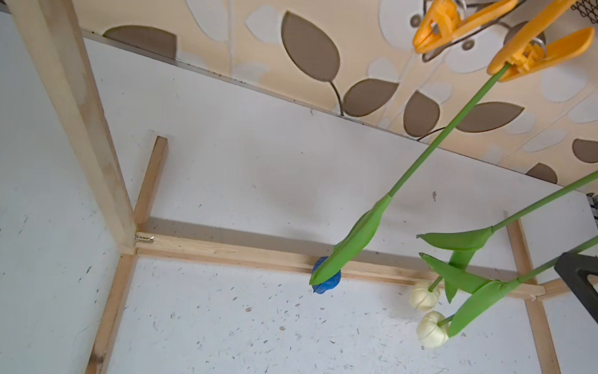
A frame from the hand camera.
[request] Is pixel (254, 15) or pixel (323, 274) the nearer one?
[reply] The closer one is pixel (323, 274).
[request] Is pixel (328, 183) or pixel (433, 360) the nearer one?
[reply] The closer one is pixel (433, 360).
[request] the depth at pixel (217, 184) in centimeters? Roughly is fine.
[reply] Looks like 46 cm.
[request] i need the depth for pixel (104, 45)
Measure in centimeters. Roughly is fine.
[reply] Around 52 cm.
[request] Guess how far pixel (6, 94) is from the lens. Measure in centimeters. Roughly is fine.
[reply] The depth is 45 cm.
